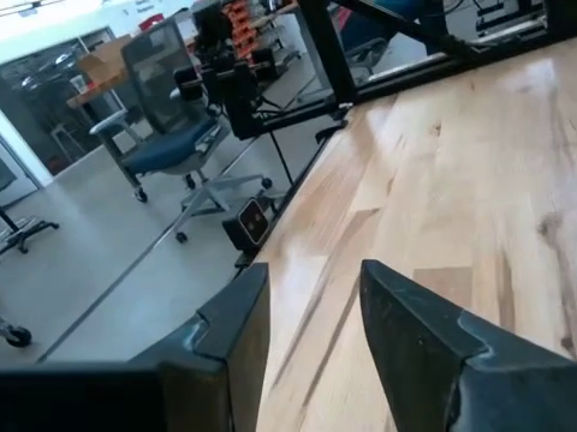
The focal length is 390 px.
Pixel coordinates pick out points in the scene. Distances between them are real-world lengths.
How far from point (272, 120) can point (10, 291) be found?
317.1 centimetres

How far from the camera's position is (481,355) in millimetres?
60

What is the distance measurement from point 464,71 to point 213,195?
6.885 ft

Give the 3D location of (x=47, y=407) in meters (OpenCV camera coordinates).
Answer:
(-0.022, 0.017, 0.035)

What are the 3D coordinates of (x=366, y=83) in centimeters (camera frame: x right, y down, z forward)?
(15.4, -26.4, 78.2)

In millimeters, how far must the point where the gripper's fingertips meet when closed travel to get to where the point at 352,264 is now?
255

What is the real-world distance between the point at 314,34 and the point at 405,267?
0.571 m

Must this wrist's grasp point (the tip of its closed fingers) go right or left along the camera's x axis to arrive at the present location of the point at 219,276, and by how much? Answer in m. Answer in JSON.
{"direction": "left", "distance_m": 0.345}

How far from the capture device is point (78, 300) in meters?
2.357

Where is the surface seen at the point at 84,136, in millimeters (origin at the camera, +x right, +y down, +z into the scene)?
(-2656, -1042, 5034)

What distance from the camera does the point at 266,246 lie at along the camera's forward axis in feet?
1.475

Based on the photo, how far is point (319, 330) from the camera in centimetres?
30.5

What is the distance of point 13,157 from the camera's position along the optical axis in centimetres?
473.1

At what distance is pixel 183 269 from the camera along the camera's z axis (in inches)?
84.32

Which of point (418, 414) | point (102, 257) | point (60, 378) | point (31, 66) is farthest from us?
point (31, 66)

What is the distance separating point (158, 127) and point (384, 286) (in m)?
2.779

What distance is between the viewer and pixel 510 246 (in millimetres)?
296

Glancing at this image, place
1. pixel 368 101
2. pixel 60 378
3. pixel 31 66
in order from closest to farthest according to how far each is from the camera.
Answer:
1. pixel 60 378
2. pixel 368 101
3. pixel 31 66

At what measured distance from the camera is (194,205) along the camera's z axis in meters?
2.754

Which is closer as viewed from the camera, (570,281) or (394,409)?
(394,409)

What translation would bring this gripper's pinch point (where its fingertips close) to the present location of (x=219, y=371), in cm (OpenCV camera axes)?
(-1.8, 0.5, -5.1)

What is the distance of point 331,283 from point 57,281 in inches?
117.92

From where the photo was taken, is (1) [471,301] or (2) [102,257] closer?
(1) [471,301]

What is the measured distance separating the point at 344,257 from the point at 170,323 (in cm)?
154.5

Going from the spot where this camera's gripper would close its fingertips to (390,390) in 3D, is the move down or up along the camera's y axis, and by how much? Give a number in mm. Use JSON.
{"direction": "down", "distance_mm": 20}

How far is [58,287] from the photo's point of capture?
2.677m

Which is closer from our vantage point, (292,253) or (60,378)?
(60,378)
